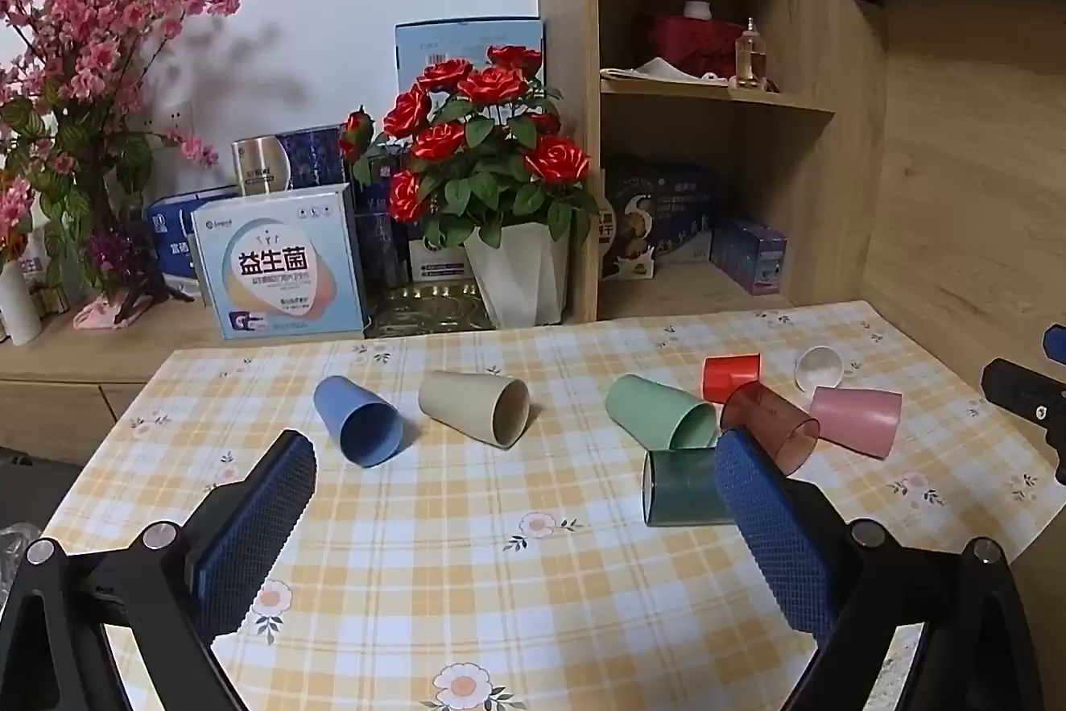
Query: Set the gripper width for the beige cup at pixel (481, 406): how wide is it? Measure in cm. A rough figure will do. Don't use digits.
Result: Six centimetres
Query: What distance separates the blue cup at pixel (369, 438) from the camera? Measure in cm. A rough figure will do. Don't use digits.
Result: Forty-nine centimetres
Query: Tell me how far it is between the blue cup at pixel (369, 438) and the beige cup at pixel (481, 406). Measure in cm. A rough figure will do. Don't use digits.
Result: Thirteen centimetres
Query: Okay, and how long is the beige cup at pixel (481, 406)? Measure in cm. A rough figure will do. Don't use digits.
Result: Twelve centimetres
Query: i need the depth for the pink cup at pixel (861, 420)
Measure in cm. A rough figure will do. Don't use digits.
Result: Forty-one centimetres
